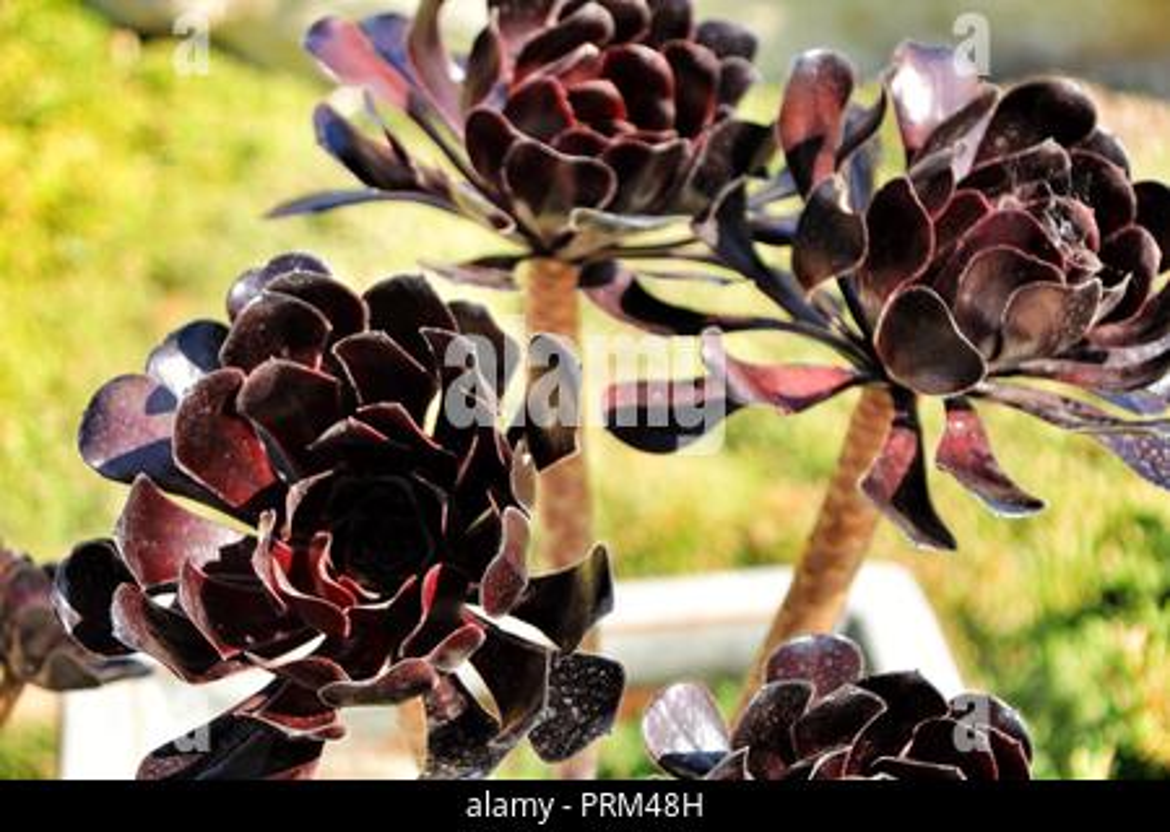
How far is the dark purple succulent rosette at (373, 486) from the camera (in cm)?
65.4
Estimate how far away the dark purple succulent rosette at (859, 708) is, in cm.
64.9
